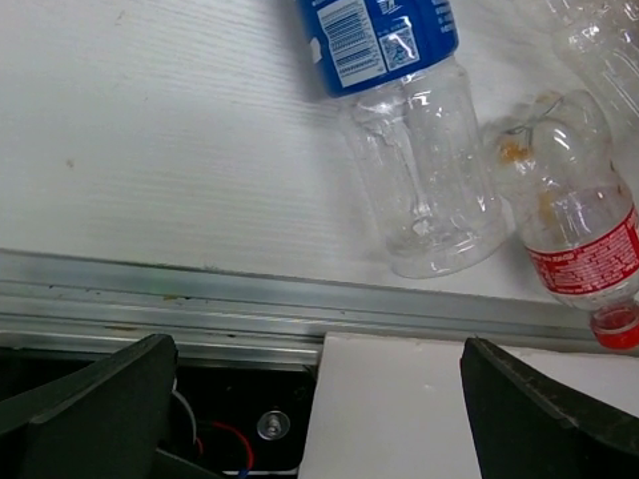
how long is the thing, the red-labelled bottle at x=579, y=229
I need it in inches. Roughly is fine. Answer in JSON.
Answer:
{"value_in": 6}
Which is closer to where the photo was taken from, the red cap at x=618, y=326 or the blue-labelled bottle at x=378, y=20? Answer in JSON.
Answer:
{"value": "blue-labelled bottle"}
